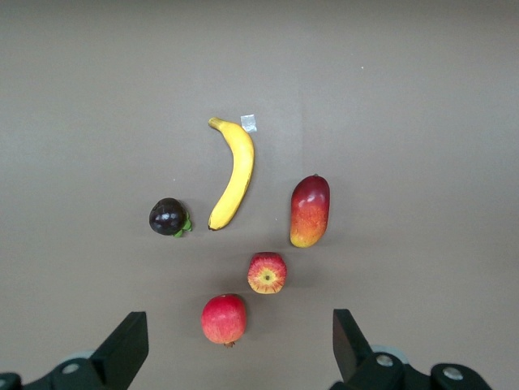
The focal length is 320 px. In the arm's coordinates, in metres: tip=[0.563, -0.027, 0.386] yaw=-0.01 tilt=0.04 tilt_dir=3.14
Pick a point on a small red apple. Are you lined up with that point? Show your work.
Small red apple: pixel (268, 268)
Where the gripper would land: (264, 214)
Gap right in the picture ≈ 0.007 m
Gap up in the picture ≈ -0.078 m
Picture right, in the arm's axes = (cos(yaw), sin(yaw)) = (cos(-0.01), sin(-0.01)) = (1.000, -0.010)
Picture up, in the arm's axes = (-sin(yaw), cos(yaw)) = (0.010, 1.000)
Move = gap right × picture right + gap up × picture up = 0.007 × (1.000, -0.010) + (-0.078) × (0.010, 1.000) = (0.006, -0.078) m
New position = tip + move = (0.563, -0.027) + (0.006, -0.078) = (0.569, -0.105) m
Distance to move = √(0.006² + (-0.078)²) = 0.078 m
Lined up (within 0.02 m)? 0.078 ≥ 0.02, so no
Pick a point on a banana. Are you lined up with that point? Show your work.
Banana: pixel (238, 140)
Where the gripper would land: (264, 214)
Gap right in the picture ≈ -0.038 m
Gap up in the picture ≈ 0.127 m
Picture right, in the arm's axes = (cos(yaw), sin(yaw)) = (cos(-0.01), sin(-0.01)) = (1.000, -0.010)
Picture up, in the arm's axes = (-sin(yaw), cos(yaw)) = (0.010, 1.000)
Move = gap right × picture right + gap up × picture up = -0.038 × (1.000, -0.010) + 0.127 × (0.010, 1.000) = (-0.037, 0.127) m
New position = tip + move = (0.563, -0.027) + (-0.037, 0.127) = (0.526, 0.100) m
Distance to move = √((-0.037)² + 0.127²) = 0.132 m
Lined up (within 0.02 m)? 0.132 ≥ 0.02, so no
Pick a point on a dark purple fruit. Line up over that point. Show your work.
Dark purple fruit: pixel (168, 215)
Where the gripper would land: (264, 214)
Gap right in the picture ≈ -0.153 m
Gap up in the picture ≈ 0.007 m
Picture right, in the arm's axes = (cos(yaw), sin(yaw)) = (cos(-0.01), sin(-0.01)) = (1.000, -0.010)
Picture up, in the arm's axes = (-sin(yaw), cos(yaw)) = (0.010, 1.000)
Move = gap right × picture right + gap up × picture up = -0.153 × (1.000, -0.010) + 0.007 × (0.010, 1.000) = (-0.153, 0.009) m
New position = tip + move = (0.563, -0.027) + (-0.153, 0.009) = (0.410, -0.018) m
Distance to move = √((-0.153)² + 0.009²) = 0.153 m
Lined up already (within 0.02 m)? 0.153 ≥ 0.02, so no
